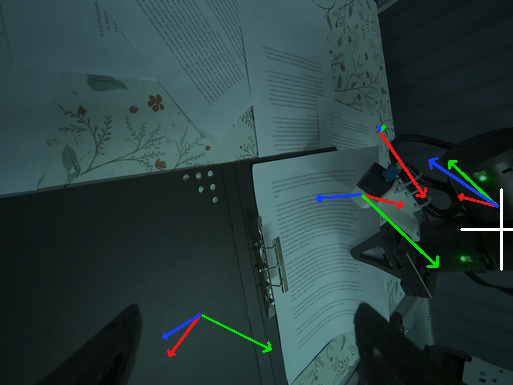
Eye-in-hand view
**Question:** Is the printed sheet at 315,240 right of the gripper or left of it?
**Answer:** Right

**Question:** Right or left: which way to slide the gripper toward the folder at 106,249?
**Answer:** Left

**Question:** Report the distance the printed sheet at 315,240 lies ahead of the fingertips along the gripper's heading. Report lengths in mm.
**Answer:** ~229 millimeters

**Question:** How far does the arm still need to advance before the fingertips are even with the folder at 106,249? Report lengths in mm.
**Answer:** ~92 millimeters

